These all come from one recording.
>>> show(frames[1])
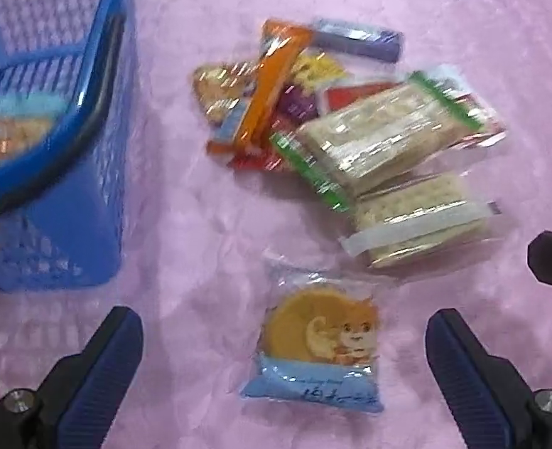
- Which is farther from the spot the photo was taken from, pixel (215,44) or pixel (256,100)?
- pixel (215,44)
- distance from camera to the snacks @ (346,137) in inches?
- 9.9 inches
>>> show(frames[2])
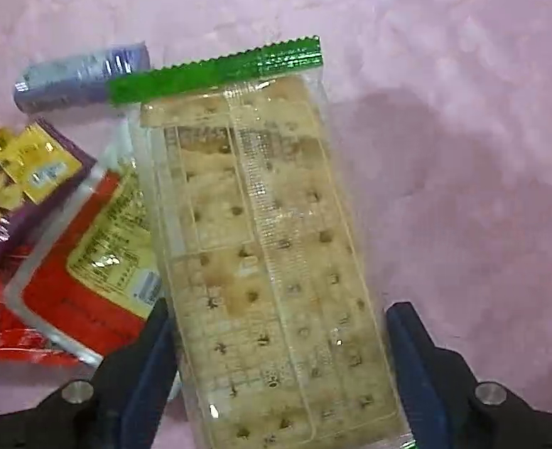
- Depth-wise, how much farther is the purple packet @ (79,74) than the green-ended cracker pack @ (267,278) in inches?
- 3.8 inches
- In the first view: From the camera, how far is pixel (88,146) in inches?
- 4.8 inches
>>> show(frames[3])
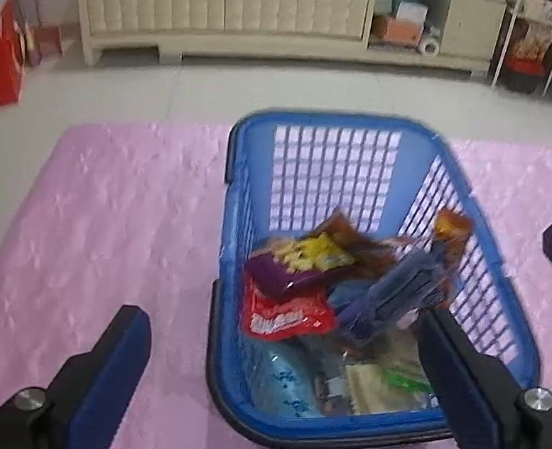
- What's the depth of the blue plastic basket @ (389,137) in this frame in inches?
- 14.2 inches
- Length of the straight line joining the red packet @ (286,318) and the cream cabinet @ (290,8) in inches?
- 57.5 inches
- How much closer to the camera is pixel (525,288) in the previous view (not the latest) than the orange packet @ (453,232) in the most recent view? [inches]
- 4.1 inches
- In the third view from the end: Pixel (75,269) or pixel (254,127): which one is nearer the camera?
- pixel (75,269)
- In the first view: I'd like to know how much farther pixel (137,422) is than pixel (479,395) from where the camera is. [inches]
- 4.1 inches
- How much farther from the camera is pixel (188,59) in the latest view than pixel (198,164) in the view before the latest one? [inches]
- 59.1 inches
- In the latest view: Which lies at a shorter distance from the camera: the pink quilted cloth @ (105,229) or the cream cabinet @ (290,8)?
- the pink quilted cloth
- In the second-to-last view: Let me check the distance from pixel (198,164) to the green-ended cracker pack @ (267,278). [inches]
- 1.3 inches
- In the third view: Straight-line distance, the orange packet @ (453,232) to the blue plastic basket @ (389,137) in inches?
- 4.8 inches
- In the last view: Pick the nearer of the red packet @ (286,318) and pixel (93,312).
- the red packet @ (286,318)
